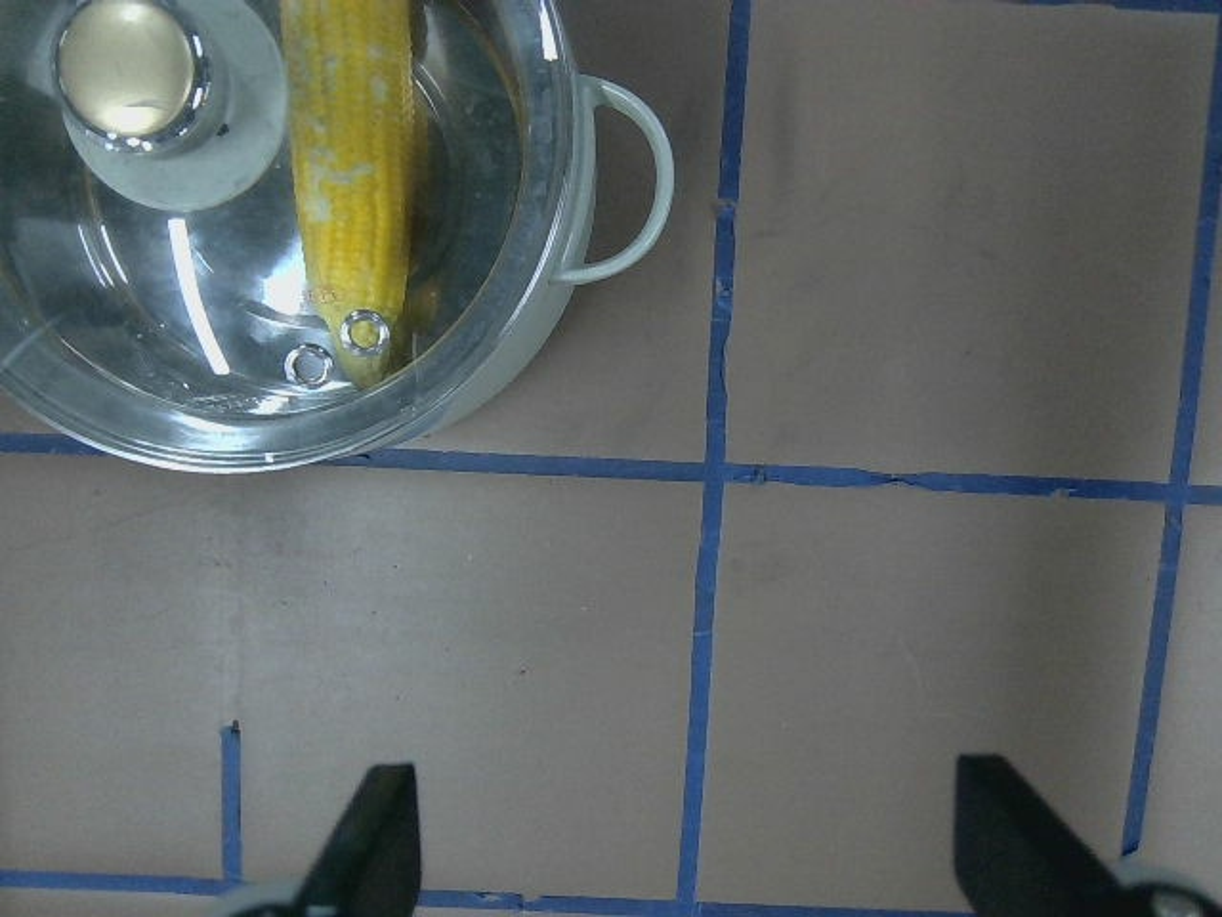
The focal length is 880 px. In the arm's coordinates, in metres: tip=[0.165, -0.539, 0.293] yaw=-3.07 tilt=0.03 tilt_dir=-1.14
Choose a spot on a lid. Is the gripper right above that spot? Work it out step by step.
Lid: at (218, 258)
Where the gripper would land: (648, 536)
Gap right in the image ≈ -0.181 m
Gap up in the image ≈ 0.133 m
Image right, in the arm's axes = (cos(yaw), sin(yaw)) = (cos(-3.07), sin(-3.07)) = (-0.997, -0.072)
Image up, in the arm's axes = (-sin(yaw), cos(yaw)) = (0.072, -0.997)
Move = gap right × image right + gap up × image up = -0.181 × (-0.997, -0.072) + 0.133 × (0.072, -0.997) = (0.190, -0.120) m
Goal = tip + move = (0.165, -0.539) + (0.190, -0.120) = (0.355, -0.659) m
Distance to move = √(0.190² + (-0.120)²) = 0.225 m
Lined up (within 0.02 m)? 0.225 ≥ 0.02, so no
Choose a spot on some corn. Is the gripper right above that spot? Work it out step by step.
Corn: at (354, 132)
Where the gripper would land: (648, 536)
Gap right in the image ≈ -0.114 m
Gap up in the image ≈ 0.176 m
Image right, in the arm's axes = (cos(yaw), sin(yaw)) = (cos(-3.07), sin(-3.07)) = (-0.997, -0.072)
Image up, in the arm's axes = (-sin(yaw), cos(yaw)) = (0.072, -0.997)
Move = gap right × image right + gap up × image up = -0.114 × (-0.997, -0.072) + 0.176 × (0.072, -0.997) = (0.126, -0.167) m
Goal = tip + move = (0.165, -0.539) + (0.126, -0.167) = (0.291, -0.706) m
Distance to move = √(0.126² + (-0.167)²) = 0.209 m
Lined up (within 0.02 m)? 0.209 ≥ 0.02, so no
